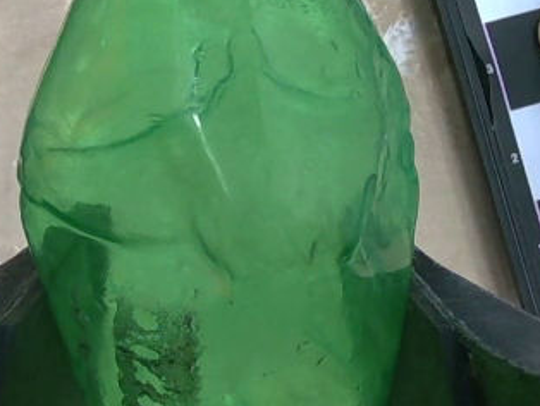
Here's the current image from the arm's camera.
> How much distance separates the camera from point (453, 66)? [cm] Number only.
26.5
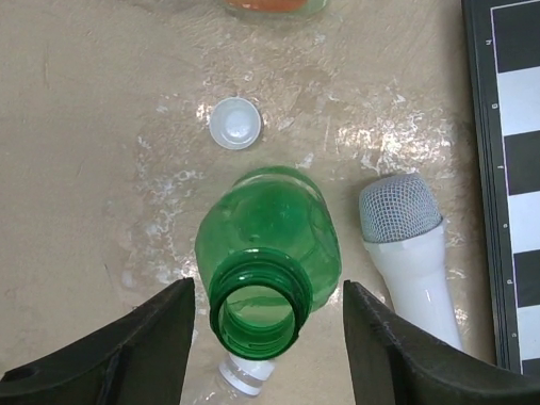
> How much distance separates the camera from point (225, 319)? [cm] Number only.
11.5
